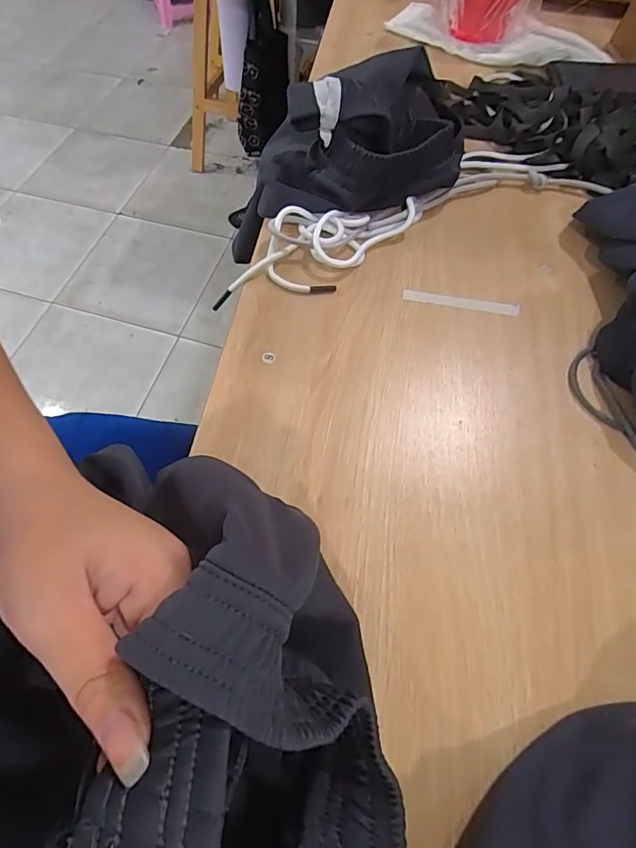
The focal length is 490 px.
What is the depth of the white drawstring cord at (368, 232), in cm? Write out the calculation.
Endpoints: (214, 307), (607, 189)
Real size ≈ 40.0 cm
Apparent size = √((607 - 214)² + (307 - 189)²) = 410 px
Distance = focal length × real size / apparent size = 490 × 40.0 / 410 = 47.8 cm
